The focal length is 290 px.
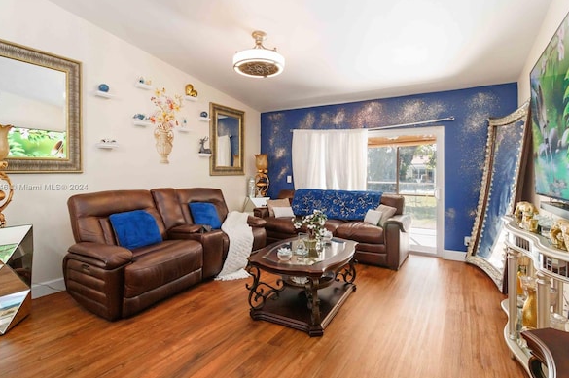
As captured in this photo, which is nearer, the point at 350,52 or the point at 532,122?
the point at 532,122

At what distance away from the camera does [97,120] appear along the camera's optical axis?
3360mm

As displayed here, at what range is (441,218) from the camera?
4.42m

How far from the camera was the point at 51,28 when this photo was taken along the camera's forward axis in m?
2.95

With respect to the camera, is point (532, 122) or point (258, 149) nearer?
point (532, 122)

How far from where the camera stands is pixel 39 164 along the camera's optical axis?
2888 mm

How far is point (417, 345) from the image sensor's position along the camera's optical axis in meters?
2.14

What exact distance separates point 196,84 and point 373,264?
12.2 feet

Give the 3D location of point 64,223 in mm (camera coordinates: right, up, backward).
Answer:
(-2390, -379, -3117)

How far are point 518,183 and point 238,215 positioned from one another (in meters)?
3.28

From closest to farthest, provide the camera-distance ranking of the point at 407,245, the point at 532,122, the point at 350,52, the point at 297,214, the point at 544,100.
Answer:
the point at 544,100 → the point at 532,122 → the point at 350,52 → the point at 407,245 → the point at 297,214

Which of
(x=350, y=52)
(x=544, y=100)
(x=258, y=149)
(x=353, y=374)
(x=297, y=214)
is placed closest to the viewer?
(x=353, y=374)

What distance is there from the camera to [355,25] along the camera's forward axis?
283cm

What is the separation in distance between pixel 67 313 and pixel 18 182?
1.36 meters

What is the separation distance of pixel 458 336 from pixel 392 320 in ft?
1.54

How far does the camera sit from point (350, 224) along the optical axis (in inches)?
167

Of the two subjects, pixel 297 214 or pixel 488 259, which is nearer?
pixel 488 259

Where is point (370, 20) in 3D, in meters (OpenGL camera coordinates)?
(0.78, 1.55, -2.73)

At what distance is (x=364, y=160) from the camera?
493cm

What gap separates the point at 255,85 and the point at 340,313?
3519 millimetres

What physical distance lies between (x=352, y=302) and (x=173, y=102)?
352 centimetres

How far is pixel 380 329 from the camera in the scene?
2349 mm

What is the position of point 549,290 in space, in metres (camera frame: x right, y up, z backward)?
(1.39, -0.53, -1.60)
